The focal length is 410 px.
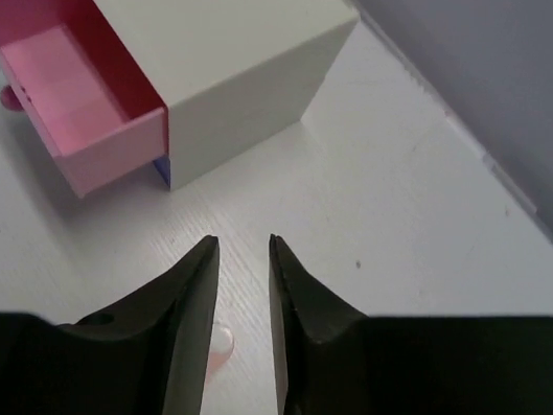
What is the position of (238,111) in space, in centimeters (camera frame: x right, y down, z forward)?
(-3.0, -7.7, 32.7)

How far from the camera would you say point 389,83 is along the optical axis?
1.671 ft

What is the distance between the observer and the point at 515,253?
475 millimetres

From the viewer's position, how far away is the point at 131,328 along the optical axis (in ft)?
0.226

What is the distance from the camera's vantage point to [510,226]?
0.485 meters

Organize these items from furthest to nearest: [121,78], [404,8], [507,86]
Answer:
1. [404,8]
2. [507,86]
3. [121,78]

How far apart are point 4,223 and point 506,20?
20.88 inches

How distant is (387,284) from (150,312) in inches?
14.79

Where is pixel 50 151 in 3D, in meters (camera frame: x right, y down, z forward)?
(-0.132, -0.033, 0.232)

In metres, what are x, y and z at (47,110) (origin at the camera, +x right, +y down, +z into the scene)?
(-0.177, -0.075, 0.306)

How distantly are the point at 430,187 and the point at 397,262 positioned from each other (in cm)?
10.2

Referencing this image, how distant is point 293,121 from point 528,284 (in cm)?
32.0

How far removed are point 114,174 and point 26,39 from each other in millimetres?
145

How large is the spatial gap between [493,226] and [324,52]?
29.7cm

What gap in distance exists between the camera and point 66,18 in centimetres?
32.6

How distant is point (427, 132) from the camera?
0.499 metres

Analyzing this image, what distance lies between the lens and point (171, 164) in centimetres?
33.5

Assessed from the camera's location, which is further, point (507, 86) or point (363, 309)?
point (507, 86)

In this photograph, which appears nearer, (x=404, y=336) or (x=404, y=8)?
(x=404, y=336)

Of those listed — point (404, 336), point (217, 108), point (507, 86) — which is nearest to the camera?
point (404, 336)

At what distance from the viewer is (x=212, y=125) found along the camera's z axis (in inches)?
12.60

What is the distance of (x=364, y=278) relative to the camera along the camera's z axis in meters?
0.420

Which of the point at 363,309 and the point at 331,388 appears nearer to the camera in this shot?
the point at 331,388
